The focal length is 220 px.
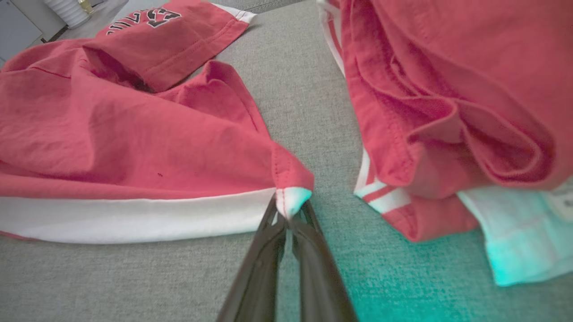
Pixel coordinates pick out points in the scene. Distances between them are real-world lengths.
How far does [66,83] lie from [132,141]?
134 mm

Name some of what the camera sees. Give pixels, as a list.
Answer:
- shorts (290, 198)

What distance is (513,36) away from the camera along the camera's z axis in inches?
3.03

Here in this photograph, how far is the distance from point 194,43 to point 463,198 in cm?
22.9

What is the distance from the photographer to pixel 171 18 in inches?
7.32

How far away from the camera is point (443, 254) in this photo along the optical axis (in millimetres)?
86

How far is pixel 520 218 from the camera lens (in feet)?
0.248

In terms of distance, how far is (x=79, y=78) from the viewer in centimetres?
15.2

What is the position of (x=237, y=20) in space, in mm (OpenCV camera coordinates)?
(-51, -166, 226)

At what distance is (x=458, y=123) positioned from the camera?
71 millimetres

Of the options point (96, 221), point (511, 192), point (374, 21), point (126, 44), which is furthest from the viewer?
point (126, 44)

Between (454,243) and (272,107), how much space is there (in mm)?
122

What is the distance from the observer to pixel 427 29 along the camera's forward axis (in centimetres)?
8.3

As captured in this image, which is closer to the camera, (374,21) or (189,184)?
(374,21)

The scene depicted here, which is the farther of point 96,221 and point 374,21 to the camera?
point 96,221

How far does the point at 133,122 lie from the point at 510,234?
7.31 inches

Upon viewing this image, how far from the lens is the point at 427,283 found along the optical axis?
0.083 m

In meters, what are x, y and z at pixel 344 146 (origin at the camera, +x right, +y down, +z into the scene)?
(0.031, -0.018, 0.119)
